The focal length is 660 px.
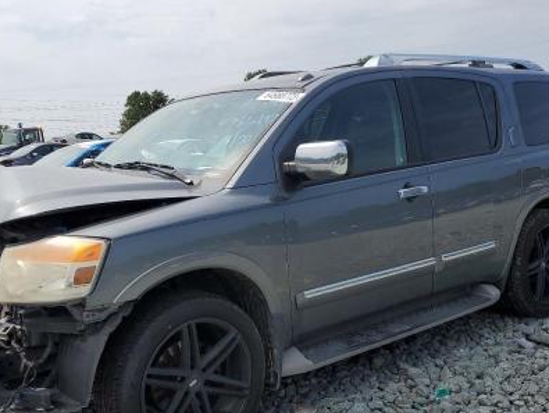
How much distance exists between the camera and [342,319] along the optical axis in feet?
11.9

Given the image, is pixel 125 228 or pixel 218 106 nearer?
pixel 125 228

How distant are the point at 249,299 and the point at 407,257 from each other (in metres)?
1.09

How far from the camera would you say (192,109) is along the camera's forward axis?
416cm

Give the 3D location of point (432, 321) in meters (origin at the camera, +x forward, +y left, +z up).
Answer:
(3.97, -0.96, -0.70)

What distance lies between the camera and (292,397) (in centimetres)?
373

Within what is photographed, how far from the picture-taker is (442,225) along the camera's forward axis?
4089mm

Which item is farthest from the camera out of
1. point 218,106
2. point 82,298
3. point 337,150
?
point 218,106

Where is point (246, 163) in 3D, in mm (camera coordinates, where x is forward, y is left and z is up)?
(3343, 140, 214)

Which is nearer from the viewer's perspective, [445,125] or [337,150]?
[337,150]

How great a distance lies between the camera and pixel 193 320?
2955mm

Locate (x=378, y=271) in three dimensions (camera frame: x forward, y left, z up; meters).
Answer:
(3.73, -0.59, -0.37)

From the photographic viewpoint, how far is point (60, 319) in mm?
2717

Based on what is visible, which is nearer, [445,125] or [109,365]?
[109,365]

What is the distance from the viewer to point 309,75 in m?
3.95

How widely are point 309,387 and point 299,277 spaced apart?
0.86 m

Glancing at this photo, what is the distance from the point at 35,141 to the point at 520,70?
2685cm

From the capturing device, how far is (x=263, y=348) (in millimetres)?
3245

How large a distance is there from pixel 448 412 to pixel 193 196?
1754 millimetres

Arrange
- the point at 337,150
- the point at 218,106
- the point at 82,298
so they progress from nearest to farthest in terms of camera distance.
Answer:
the point at 82,298, the point at 337,150, the point at 218,106

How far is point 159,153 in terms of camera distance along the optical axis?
3840mm

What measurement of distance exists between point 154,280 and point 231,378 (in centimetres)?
65

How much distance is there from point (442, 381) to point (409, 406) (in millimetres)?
393
